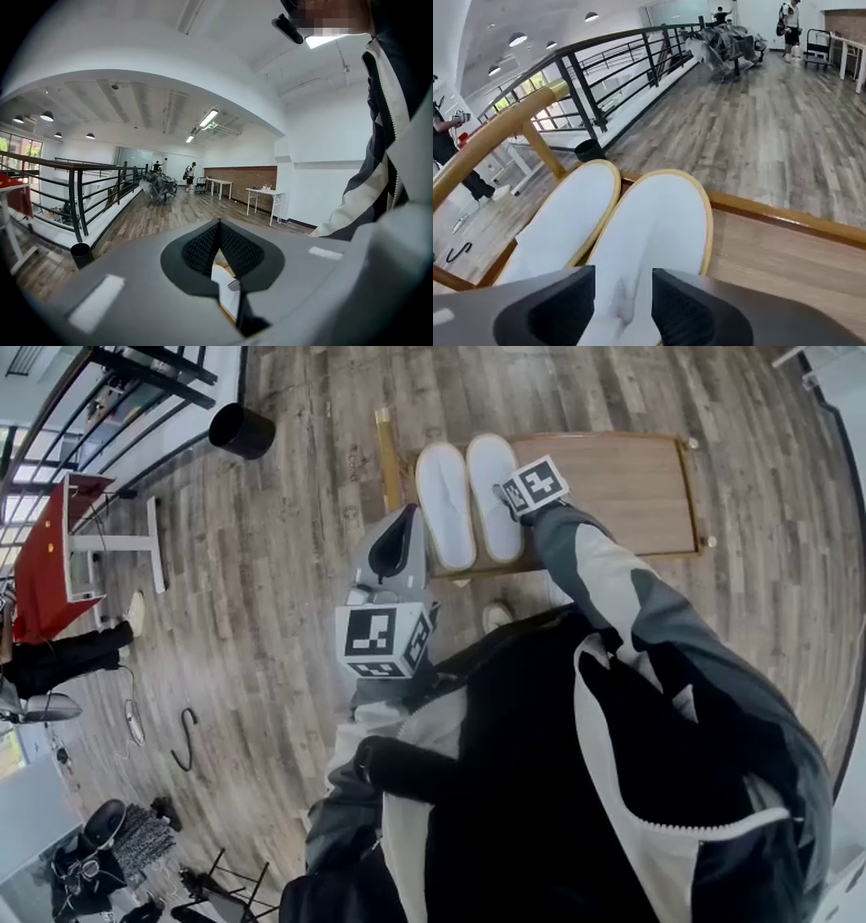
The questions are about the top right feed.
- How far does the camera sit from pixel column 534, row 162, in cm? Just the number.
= 191.1
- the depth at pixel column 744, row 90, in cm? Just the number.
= 204.9
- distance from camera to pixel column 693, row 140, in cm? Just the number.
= 143.4
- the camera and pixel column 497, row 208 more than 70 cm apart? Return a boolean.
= True
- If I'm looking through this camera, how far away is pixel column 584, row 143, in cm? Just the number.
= 136.2
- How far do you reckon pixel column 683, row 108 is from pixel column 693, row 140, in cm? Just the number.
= 73.3
